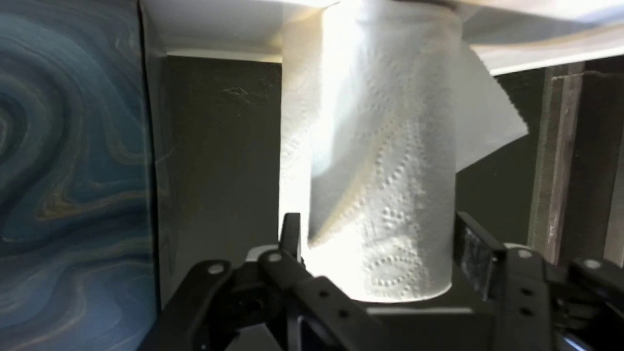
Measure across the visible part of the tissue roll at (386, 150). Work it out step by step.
Real span ≈ 5.7 cm
Opposite edges: (310, 148), (454, 153)
Apparent span = √((454 − 310)² + (153 − 148)²) = 144 px
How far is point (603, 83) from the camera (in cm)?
32.5
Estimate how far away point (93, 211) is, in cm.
12.5
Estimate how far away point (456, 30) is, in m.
0.135
